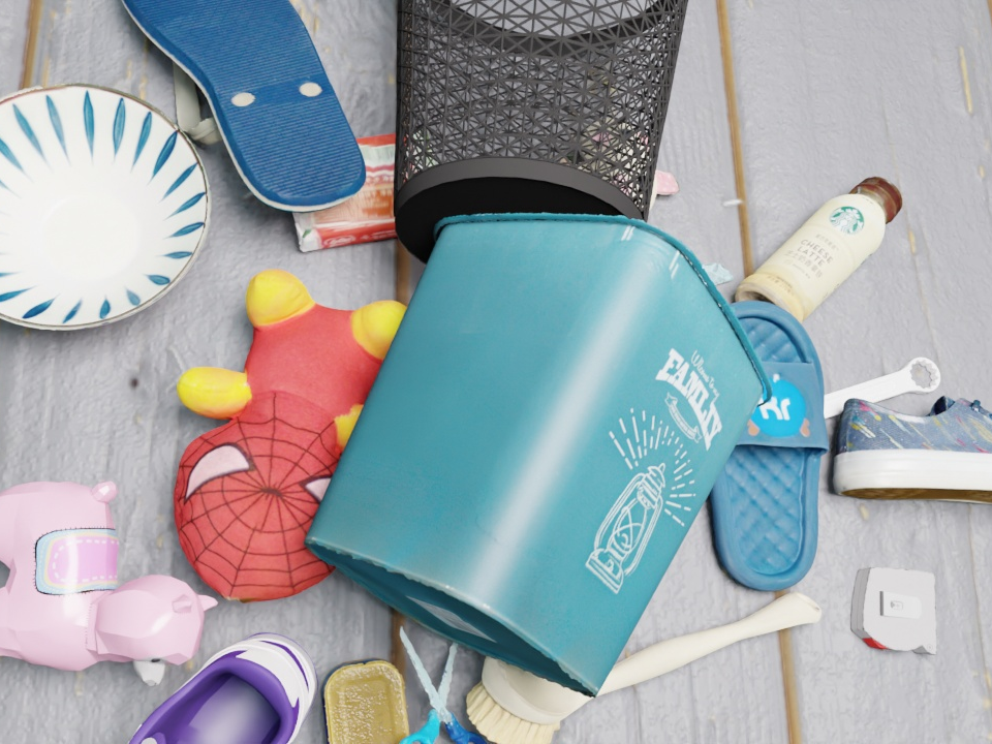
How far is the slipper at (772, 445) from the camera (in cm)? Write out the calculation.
Edge pixels: (787, 312), (755, 590)
Real span parallel to the image plane ≈ 20.4 cm
Apparent span = √((787 − 755)² + (590 − 312)²) = 280 px
Focal length ≈ 950 px
Depth = focal length × real span / apparent span = 950 × 20.4 / 280 = 69.2 cm
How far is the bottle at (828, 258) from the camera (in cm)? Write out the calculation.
Edge pixels: (770, 302), (893, 185)
Real span parallel to the image plane ≈ 13.7 cm
Apparent span = √((893 − 770)² + (302 − 185)²) = 170 px
Depth = focal length × real span / apparent span = 950 × 13.7 / 170 = 76.6 cm
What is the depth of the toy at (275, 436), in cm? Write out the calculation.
Edge pixels: (302, 282), (214, 591)
Real span parallel to the image plane ≈ 21.1 cm
Apparent span = √((302 − 214)² + (591 − 282)²) = 321 px
Depth = focal length × real span / apparent span = 950 × 21.1 / 321 = 62.4 cm
